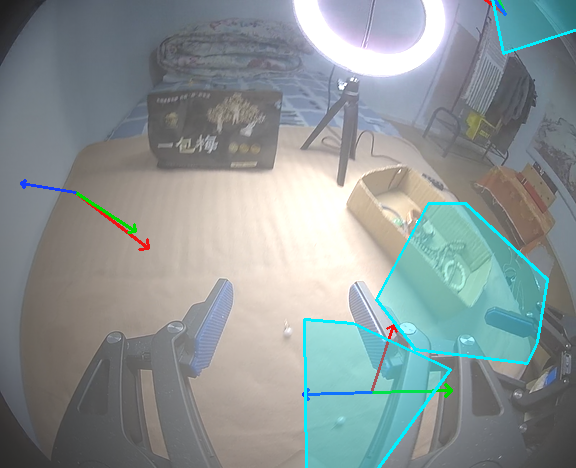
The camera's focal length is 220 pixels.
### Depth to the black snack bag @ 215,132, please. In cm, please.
About 33.7 cm

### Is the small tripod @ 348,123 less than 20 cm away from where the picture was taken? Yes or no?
No

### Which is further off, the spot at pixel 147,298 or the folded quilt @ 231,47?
The folded quilt @ 231,47

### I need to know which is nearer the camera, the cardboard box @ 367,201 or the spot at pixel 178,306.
The spot at pixel 178,306

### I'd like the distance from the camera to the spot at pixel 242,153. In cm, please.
About 36.4 cm

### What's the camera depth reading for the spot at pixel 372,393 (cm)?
About 18.7 cm

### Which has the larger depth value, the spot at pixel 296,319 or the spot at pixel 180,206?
The spot at pixel 180,206

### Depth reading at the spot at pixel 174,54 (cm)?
About 65.1 cm

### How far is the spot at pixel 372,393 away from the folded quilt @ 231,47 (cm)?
About 118.9 cm

